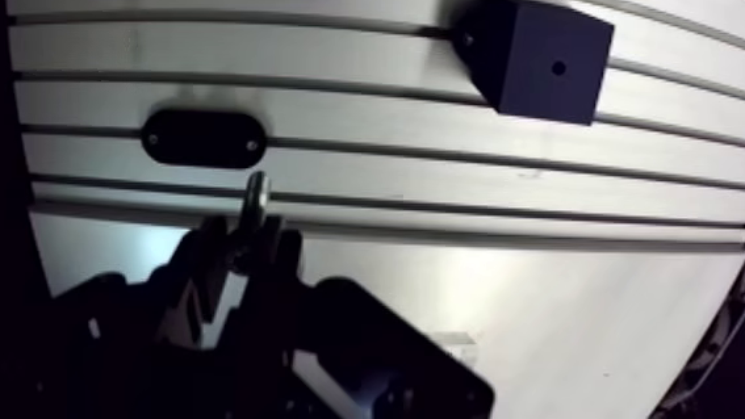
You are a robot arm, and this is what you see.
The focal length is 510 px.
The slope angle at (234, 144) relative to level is 18°.
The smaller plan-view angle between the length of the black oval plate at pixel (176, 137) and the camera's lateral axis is 7°.
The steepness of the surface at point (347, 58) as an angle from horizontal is 0°.
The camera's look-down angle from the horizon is 61°.
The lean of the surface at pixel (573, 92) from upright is 88°.
